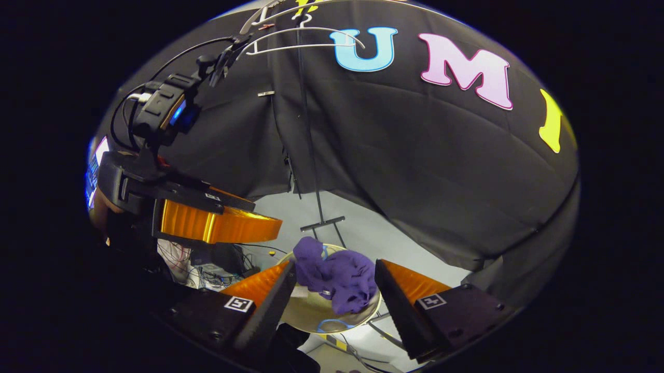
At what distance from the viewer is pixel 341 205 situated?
3.499ft

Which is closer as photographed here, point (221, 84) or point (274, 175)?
point (221, 84)

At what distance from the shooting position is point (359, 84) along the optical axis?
1.828 feet

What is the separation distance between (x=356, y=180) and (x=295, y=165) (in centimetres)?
48.7

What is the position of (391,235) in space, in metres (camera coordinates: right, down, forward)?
(0.327, 0.282, 0.856)

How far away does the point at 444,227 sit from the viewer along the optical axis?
0.671 meters

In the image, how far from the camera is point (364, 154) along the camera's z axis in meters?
0.775

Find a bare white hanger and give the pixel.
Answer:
(295, 43)

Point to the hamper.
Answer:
(311, 318)

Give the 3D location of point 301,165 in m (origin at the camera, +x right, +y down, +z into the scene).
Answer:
(-0.231, -0.207, 1.160)

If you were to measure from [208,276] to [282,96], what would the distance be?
1368mm

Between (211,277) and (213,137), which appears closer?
(211,277)

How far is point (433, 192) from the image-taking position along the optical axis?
0.630 meters

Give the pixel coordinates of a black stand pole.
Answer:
[312, 152]

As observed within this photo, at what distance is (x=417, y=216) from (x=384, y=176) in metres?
0.295

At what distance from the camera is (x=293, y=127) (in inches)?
37.91

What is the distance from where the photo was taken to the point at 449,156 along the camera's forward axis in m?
0.501

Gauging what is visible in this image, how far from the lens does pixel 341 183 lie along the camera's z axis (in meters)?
1.027

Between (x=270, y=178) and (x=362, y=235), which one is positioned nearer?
(x=362, y=235)

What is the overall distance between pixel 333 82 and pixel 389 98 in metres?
0.299
